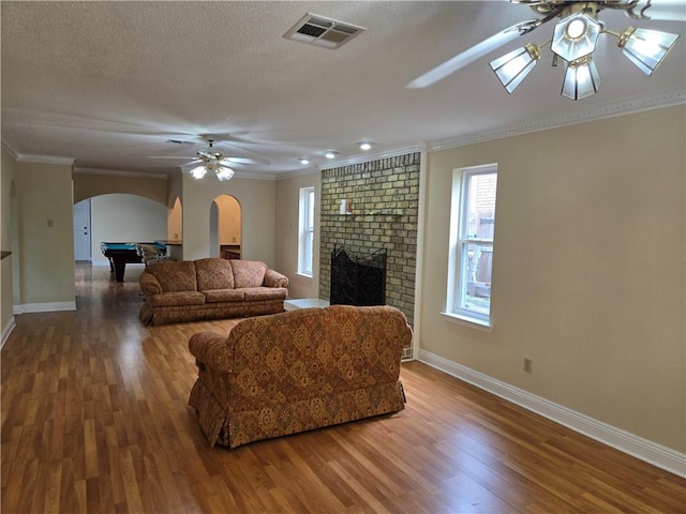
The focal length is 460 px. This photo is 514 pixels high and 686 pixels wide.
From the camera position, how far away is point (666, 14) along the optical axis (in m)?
1.81

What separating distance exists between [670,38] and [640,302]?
2.07 m

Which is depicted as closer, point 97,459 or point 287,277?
point 97,459

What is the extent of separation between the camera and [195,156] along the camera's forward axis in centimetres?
611

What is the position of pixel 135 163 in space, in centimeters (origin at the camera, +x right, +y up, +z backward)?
(-328, 148, -727)

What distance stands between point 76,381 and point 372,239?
11.3ft

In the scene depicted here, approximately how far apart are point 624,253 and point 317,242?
455 cm

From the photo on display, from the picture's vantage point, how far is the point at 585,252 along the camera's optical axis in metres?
3.38

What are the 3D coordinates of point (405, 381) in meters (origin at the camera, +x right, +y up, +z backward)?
(0.60, -1.19, -4.38)

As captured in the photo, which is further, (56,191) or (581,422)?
(56,191)

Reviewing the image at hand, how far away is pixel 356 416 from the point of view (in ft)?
11.2

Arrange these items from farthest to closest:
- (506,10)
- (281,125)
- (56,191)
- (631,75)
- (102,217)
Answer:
1. (102,217)
2. (56,191)
3. (281,125)
4. (631,75)
5. (506,10)

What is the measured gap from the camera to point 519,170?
153 inches

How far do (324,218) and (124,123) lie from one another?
325 centimetres

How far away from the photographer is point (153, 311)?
6.25 metres

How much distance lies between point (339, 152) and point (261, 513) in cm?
419

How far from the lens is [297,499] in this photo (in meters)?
2.49

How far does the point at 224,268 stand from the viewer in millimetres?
7215

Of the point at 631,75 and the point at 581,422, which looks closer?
the point at 631,75

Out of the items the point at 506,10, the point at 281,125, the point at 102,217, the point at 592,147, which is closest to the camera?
the point at 506,10

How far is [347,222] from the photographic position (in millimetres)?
6230

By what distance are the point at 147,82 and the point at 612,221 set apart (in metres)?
3.22

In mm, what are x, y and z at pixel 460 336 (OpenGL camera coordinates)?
(1158, -788, -4543)
